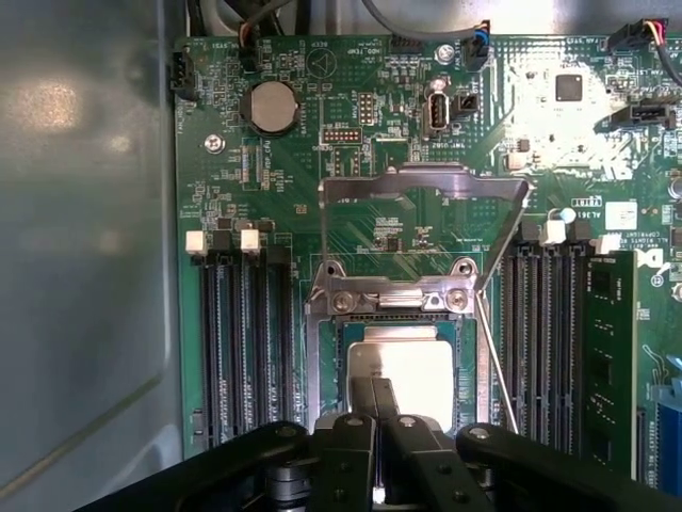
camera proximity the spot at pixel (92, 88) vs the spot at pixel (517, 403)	The spot at pixel (92, 88).
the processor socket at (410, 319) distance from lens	6.7 inches.
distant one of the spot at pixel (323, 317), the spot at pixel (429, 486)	The spot at pixel (323, 317).
